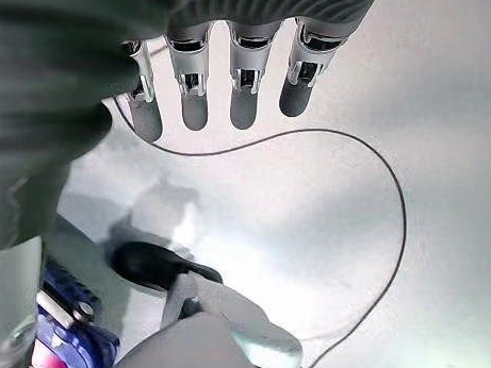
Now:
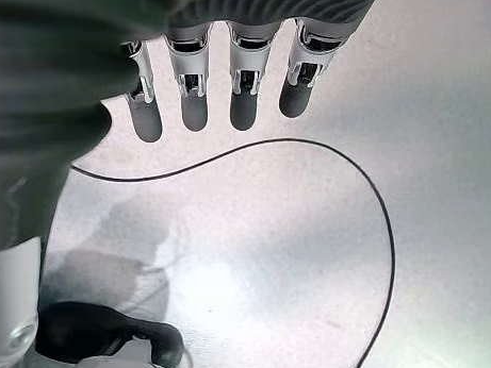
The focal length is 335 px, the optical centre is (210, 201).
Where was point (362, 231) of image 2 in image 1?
[379, 211]
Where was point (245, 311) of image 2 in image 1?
[273, 267]
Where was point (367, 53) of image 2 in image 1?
[401, 56]
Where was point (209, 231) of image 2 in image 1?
[249, 201]
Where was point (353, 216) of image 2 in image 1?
[372, 198]
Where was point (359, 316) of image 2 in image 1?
[368, 281]
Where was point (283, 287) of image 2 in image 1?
[306, 251]
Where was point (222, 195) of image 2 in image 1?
[261, 172]
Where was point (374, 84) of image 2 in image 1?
[404, 84]
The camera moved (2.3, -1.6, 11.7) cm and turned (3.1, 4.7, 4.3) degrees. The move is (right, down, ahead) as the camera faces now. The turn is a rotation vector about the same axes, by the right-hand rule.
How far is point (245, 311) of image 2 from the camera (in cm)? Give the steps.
In image 1: (273, 267)
Lens distortion: small
Without the rotation = (273, 267) rotated by (-3.1, -4.7, -4.3) degrees = (251, 281)
Disparity in y = 281 - 311 = -30 px
Pixels from centre = 281 - 201 = 80 px
Depth = (focal length × move down - pixels from centre × move ahead) / disparity = (335 × (-1.6) - 80 × 11.7) / (-30) = (-536 - 936) / (-30) = -1472 / (-30) = 49.1 cm
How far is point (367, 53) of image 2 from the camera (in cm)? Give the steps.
In image 1: (401, 56)
Lens distortion: small
Without the rotation = (401, 56) rotated by (-3.1, -4.7, -4.3) degrees = (353, 70)
Disparity in y = 70 - 53 = 17 px
Pixels from centre = 70 - 201 = -131 px
Depth = (focal length × move down - pixels from centre × move ahead) / disparity = (335 × (-1.6) - (-131) × 11.7) / 17 = (-536 - (-1532.7)) / 17 = 996.7 / 17 = 58.6 cm
